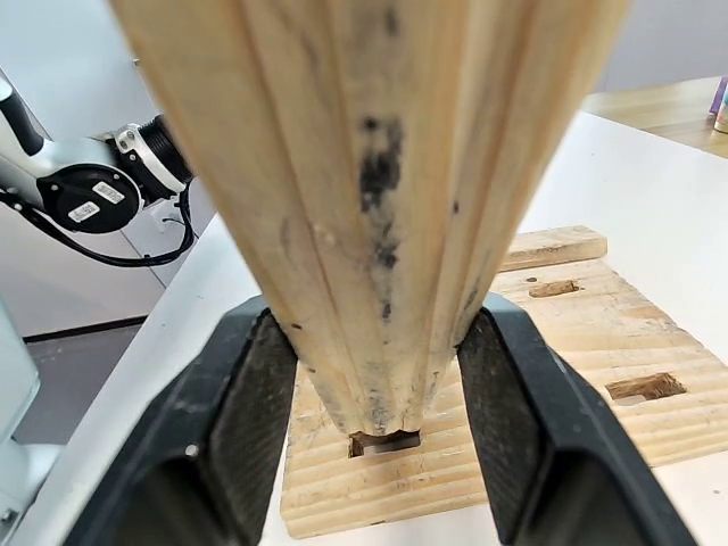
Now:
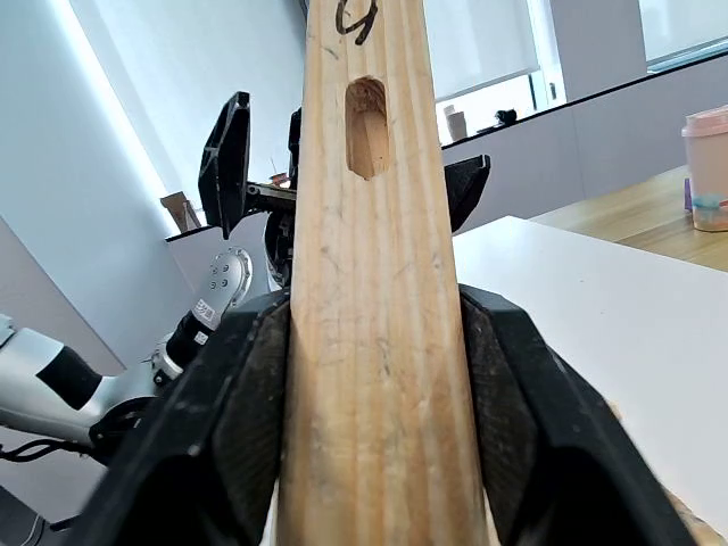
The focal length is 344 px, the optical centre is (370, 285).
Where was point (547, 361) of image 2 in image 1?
on the gripper
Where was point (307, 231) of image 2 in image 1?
moved
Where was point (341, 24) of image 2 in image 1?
out of view
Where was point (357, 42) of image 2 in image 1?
out of view
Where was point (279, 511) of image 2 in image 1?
on the gripper
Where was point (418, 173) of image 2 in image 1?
moved
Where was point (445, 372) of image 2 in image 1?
moved
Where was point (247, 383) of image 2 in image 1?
on the gripper
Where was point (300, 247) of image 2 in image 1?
moved
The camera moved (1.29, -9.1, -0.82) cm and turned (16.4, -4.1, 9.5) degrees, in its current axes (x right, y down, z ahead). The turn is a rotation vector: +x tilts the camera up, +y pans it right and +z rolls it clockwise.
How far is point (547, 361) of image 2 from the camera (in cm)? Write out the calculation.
Same point in image 1: it moves with the camera, so can't triangulate
Depth ≈ 5.9 cm
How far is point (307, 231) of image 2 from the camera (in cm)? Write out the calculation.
Same point in image 1: it moved, so can't triangulate
Depth ≈ 9.0 cm
